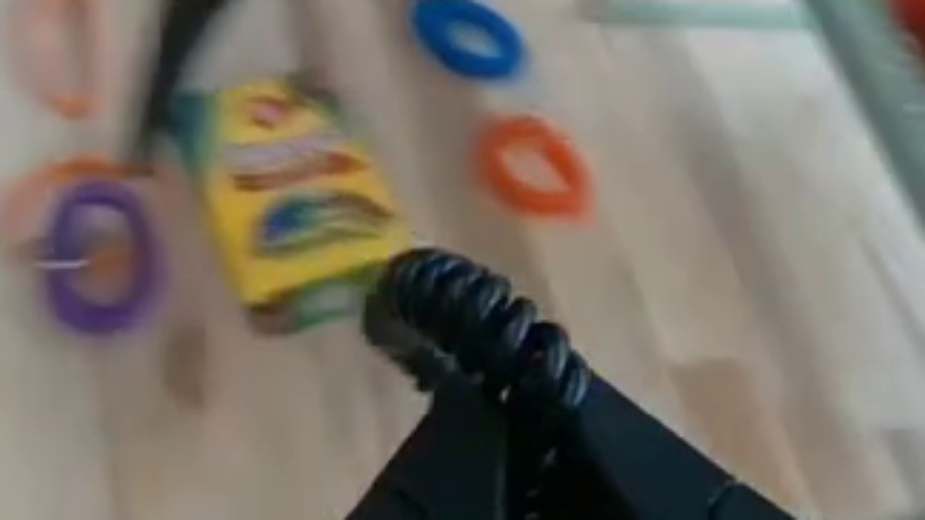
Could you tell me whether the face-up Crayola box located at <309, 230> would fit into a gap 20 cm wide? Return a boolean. true
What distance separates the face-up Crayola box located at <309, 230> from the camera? 36.7 cm
